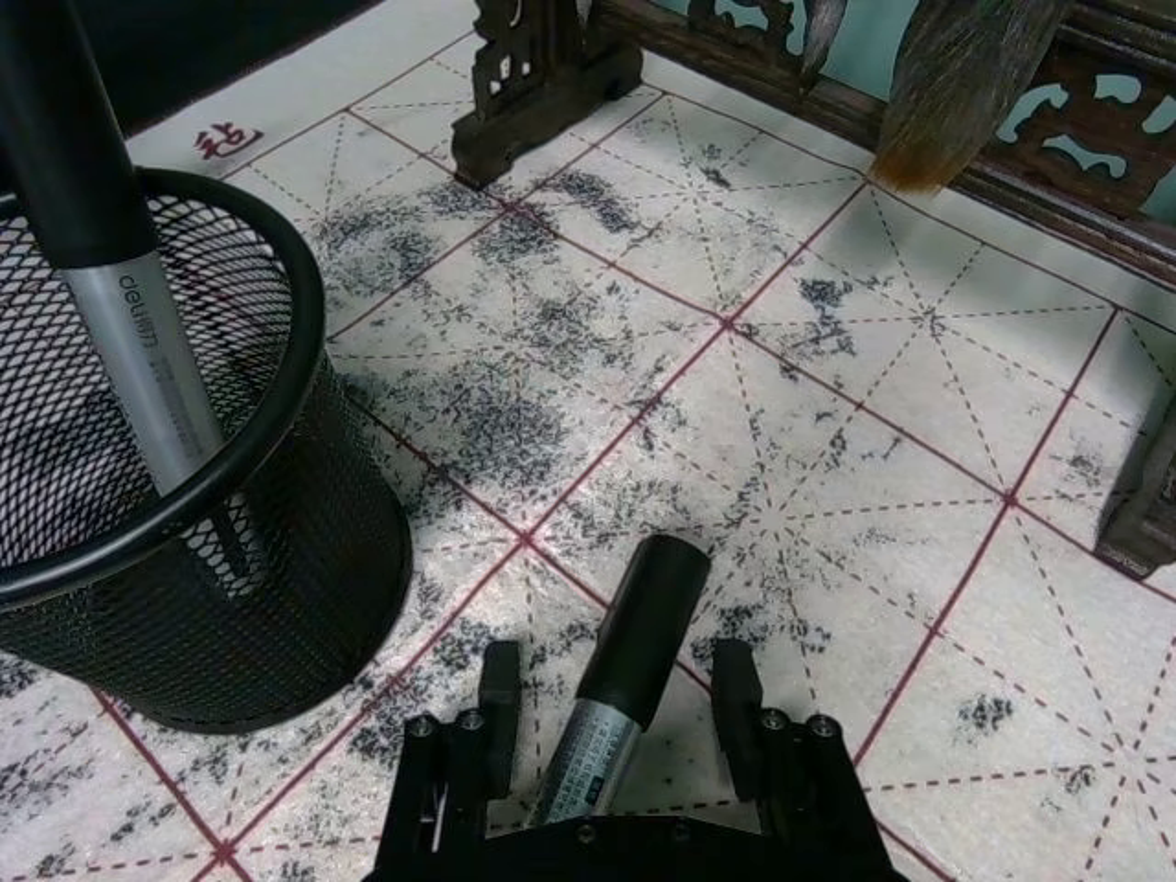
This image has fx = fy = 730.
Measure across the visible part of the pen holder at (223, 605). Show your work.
Actual span: about 12.0 cm
Edge pixels: (205, 179), (205, 730)
Apparent span = 730 - 179 = 551 px
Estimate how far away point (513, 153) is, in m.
0.281
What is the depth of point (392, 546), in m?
0.182
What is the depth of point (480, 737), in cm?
13.4
